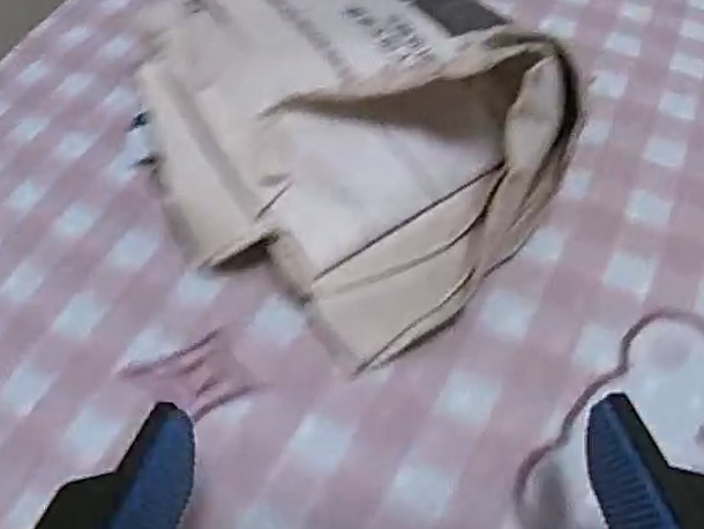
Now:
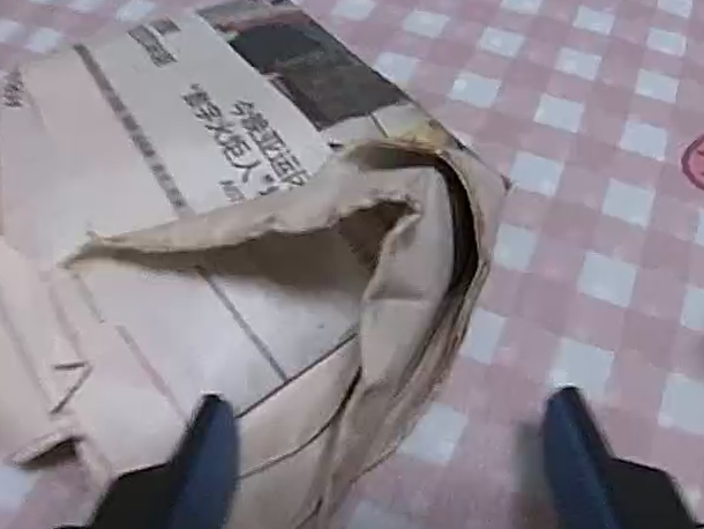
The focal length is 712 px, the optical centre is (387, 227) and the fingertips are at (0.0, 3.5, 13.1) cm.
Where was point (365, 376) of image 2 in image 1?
[511, 166]
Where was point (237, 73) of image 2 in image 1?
out of view
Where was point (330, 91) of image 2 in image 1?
[454, 14]
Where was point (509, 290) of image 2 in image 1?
[593, 156]
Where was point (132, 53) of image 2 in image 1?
out of view
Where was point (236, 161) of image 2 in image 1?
[393, 52]
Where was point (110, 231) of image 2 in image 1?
[301, 91]
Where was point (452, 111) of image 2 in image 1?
[547, 33]
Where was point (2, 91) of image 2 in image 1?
[187, 4]
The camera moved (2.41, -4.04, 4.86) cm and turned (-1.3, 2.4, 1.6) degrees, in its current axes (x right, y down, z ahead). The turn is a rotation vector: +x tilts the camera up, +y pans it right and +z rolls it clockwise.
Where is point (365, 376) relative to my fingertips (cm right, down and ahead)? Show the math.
In image 1: (511, 166)
Lens distortion: small
Without the rotation = (511, 166) rotated by (1.3, -2.4, -1.6) degrees = (479, 147)
Shift in y = 147 - 376 = -229 px
Pixels from centre = 147 - 227 = -80 px
Depth = (focal length × move down - pixels from centre × move ahead) / shift = (712 × (-4.04) - (-80) × 4.86) / (-229) = (-2876.48 - (-388.8)) / (-229) = -2487.68 / (-229) = 10.9 cm
Right of the camera = (x - centre x) × depth / focal length = (365 - 387) × 10.9 / 712 = -0.3 cm
Down from the camera = (y - centre y) × depth / focal length = (376 - 227) × 10.9 / 712 = 2.3 cm
From the fingertips = (right, down, depth) - fingertips = (-0.3, 2.3, 10.9) - (0.0, 3.5, 13.1) = (-0.3, -1.2, -2.2) cm
Between the fingers? maybe
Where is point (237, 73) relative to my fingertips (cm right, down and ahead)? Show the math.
In image 1: out of view, so can't triangulate
Depth by eye ≈ 17.1 cm
Right of the camera = (x - centre x) × depth / focal length = (237 - 387) × 17.1 / 712 = -3.6 cm
Down from the camera = (y - centre y) × depth / focal length = (73 - 227) × 17.1 / 712 = -3.7 cm
From the fingertips = (right, down, depth) - fingertips = (-3.6, -3.7, 17.1) - (0.0, 3.5, 13.1) = (-3.6, -7.2, 4.0) cm
Between the fingers? no
